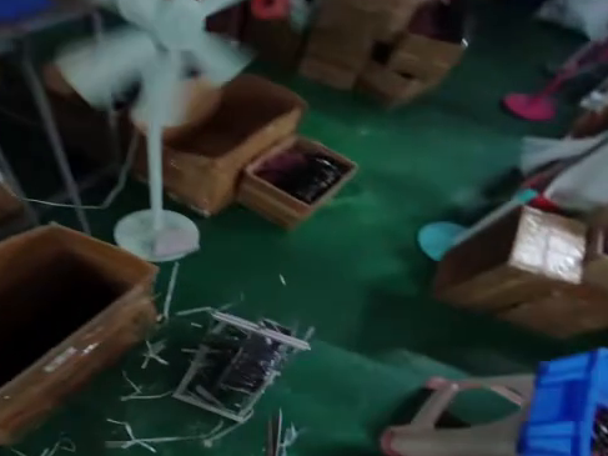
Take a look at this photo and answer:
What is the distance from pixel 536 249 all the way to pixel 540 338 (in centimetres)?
62.6

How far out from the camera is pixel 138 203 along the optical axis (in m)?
1.674

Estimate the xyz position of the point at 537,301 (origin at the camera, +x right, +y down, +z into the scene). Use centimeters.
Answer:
(82.5, 36.8, 158.0)

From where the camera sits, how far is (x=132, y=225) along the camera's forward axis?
1427 millimetres

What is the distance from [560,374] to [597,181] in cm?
103.1

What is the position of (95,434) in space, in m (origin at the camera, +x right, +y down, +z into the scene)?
(-0.571, 0.753, 0.877)

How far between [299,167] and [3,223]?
41.83 inches

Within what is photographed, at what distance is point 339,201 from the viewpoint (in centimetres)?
194.0

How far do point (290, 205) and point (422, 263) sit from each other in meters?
0.674

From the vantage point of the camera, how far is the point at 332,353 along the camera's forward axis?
1343mm

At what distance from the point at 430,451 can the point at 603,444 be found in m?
0.401

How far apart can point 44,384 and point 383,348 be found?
1169 millimetres

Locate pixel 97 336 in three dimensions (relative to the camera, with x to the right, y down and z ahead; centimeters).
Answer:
(-47.3, 32.1, 79.2)

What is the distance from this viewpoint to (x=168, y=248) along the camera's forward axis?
1.354 metres

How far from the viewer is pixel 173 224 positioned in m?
1.419

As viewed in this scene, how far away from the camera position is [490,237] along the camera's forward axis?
1511mm

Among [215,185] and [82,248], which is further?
[215,185]

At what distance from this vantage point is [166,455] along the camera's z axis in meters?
0.906

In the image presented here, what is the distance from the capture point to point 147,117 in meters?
0.977
